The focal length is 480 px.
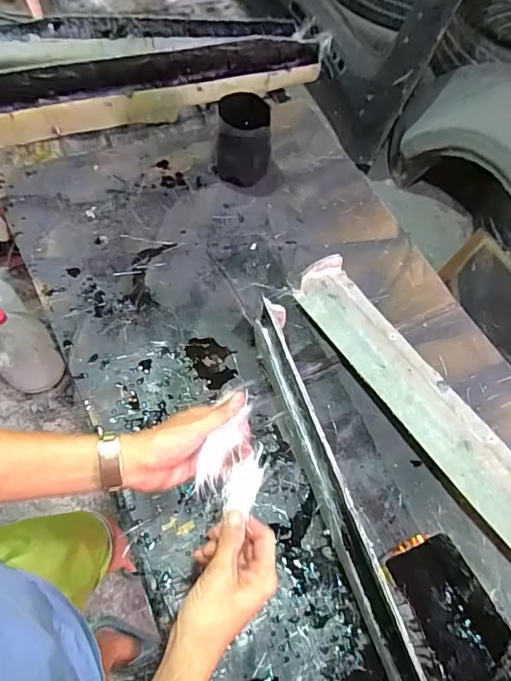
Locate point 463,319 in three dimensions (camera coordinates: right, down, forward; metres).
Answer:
(0.364, -0.029, 0.832)

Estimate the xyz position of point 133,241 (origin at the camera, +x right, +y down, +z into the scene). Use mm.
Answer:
(-211, -163, 859)

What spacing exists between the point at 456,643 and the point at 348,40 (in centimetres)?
199.8

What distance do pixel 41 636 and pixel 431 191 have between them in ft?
6.818

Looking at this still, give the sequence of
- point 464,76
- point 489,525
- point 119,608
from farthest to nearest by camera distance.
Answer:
point 464,76
point 119,608
point 489,525

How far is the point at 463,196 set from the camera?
1.970 meters

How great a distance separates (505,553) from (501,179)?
49.37 inches

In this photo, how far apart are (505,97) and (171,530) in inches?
64.28

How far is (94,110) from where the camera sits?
0.944m

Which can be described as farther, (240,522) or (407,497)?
(407,497)

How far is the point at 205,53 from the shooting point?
98.5 centimetres

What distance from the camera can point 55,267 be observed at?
803mm

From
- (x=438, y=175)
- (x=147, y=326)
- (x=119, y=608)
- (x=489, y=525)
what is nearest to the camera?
(x=489, y=525)

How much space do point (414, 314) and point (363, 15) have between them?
172.2 cm

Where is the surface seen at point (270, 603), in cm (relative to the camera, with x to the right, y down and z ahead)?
(2.0, 33.9, 57.1)

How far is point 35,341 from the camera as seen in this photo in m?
1.282

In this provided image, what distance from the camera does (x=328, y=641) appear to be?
55.3 cm

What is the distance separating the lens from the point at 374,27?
203.8 cm

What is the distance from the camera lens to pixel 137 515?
618mm

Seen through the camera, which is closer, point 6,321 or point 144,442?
point 144,442

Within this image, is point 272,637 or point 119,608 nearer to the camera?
point 272,637

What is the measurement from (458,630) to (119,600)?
3.077 feet

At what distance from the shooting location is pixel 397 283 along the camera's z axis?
86.9 cm
